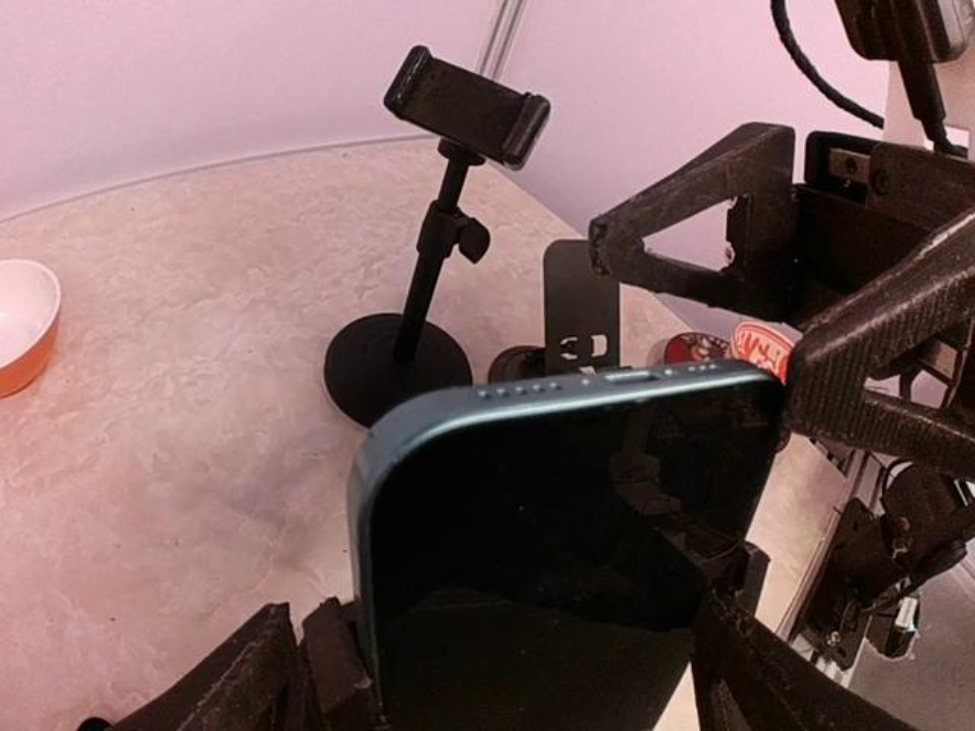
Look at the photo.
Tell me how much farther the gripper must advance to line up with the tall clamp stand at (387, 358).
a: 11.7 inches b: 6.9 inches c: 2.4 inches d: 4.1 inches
a
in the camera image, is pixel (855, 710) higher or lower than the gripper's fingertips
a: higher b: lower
b
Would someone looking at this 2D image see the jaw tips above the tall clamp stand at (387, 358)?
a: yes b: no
b
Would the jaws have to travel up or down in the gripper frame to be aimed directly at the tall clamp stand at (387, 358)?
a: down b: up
a
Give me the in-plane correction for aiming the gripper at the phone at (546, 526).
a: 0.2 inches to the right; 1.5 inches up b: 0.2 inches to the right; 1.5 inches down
a
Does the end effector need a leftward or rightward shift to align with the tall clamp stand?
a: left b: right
a
